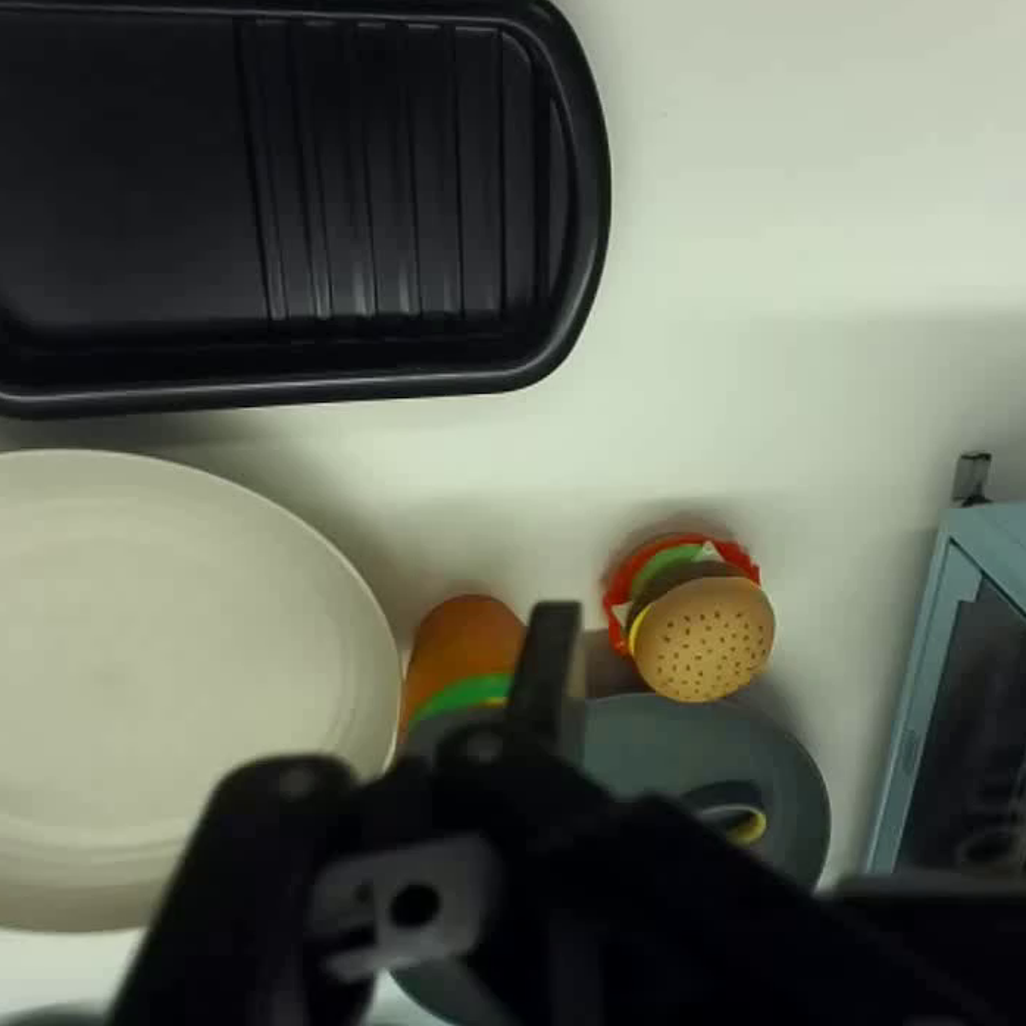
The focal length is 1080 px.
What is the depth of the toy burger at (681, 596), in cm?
50.4
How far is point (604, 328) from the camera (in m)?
0.47
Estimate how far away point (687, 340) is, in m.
0.48
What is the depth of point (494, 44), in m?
0.40
